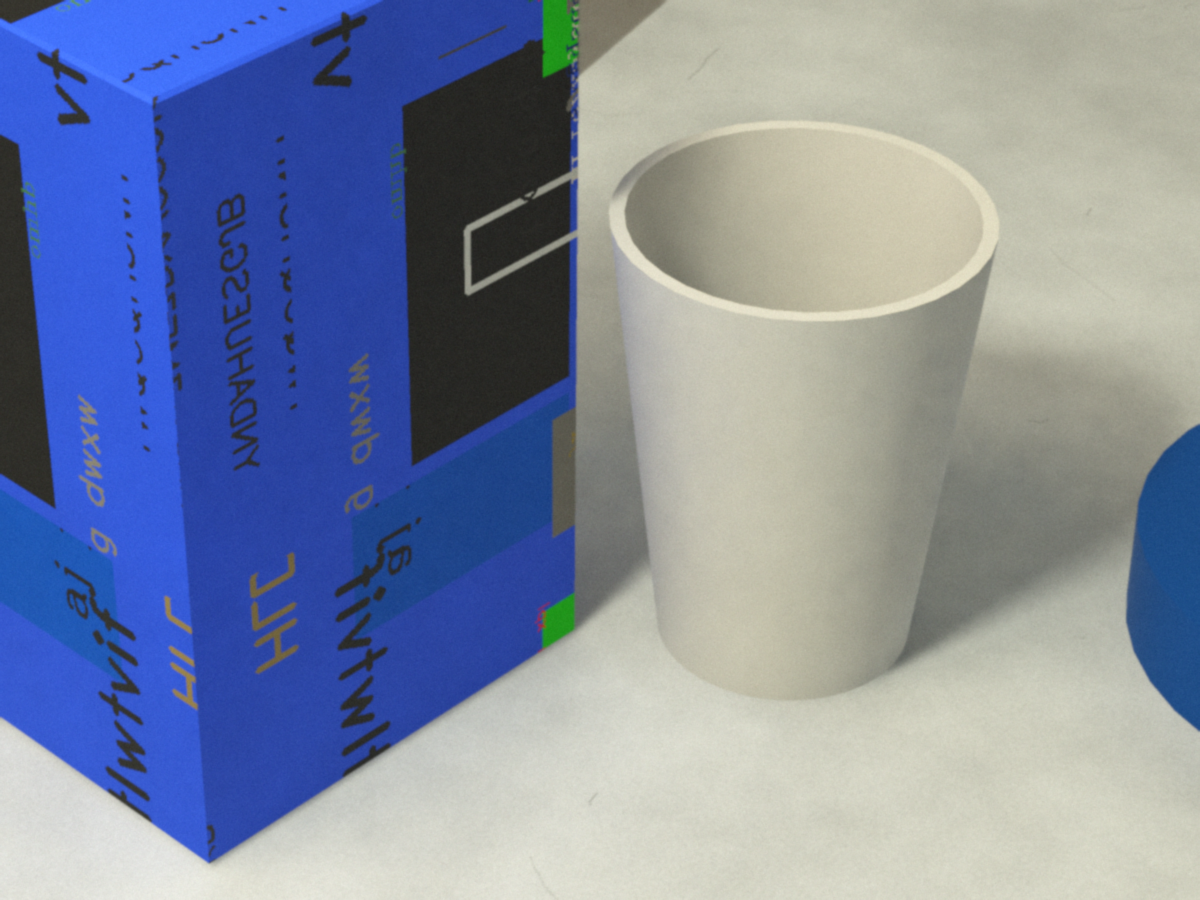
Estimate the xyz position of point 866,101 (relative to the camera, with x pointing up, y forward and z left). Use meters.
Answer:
(0.092, 0.887, -0.071)

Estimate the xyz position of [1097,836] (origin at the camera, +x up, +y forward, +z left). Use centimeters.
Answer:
(-7.5, 64.7, -9.6)

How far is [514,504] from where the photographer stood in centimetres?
66.3

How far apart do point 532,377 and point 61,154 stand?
4.69 inches

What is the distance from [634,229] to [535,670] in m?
0.096

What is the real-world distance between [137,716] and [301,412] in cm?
7.2

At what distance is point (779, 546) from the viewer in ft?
2.140

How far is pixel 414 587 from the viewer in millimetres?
650

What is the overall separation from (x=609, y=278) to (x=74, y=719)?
215 mm

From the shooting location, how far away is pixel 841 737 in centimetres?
67.1

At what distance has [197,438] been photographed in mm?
585

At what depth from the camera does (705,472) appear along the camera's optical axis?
0.647m

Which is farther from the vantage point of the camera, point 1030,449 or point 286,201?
point 1030,449

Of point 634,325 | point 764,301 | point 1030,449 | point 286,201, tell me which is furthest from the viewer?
point 1030,449

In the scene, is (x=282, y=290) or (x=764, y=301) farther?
(x=764, y=301)

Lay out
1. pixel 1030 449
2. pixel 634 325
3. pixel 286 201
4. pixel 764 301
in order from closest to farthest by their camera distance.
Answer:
pixel 286 201, pixel 634 325, pixel 764 301, pixel 1030 449

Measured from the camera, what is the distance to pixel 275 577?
61.6cm

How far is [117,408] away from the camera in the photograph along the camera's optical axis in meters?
0.590

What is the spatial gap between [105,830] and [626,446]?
16.6 cm

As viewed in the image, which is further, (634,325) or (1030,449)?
(1030,449)

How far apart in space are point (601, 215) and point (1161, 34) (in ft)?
0.601

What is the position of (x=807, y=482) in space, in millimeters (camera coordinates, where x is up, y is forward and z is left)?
(-6, 641, -40)

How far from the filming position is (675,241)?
0.674 meters
